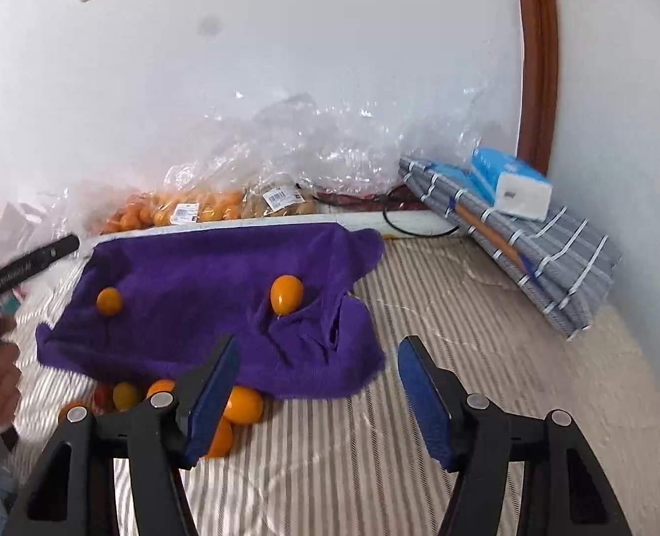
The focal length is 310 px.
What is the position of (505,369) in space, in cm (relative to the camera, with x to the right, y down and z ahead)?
(15.8, 9.2, 23.2)

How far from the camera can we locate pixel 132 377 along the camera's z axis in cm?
21.6

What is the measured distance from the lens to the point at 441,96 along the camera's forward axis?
1.464ft

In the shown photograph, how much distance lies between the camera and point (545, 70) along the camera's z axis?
0.367 metres

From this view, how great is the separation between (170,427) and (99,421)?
0.081 feet

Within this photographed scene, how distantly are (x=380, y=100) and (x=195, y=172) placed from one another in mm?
334

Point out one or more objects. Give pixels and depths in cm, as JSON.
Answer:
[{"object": "tissue pack", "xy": [511, 188], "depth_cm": 33.8}, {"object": "purple towel", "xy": [223, 297], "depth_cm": 31.6}]

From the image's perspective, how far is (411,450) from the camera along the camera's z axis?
7.43 inches

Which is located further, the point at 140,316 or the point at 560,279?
the point at 140,316

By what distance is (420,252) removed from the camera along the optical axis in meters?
0.374

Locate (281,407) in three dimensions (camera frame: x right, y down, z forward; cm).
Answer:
(-3.8, 11.2, 22.4)

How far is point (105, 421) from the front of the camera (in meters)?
0.061

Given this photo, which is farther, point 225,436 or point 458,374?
point 458,374

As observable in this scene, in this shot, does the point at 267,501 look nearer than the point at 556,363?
Yes

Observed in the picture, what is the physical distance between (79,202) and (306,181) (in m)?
0.353

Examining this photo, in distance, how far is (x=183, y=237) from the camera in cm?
37.1

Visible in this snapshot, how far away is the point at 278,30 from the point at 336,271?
0.394 metres

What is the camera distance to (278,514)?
15.5 cm
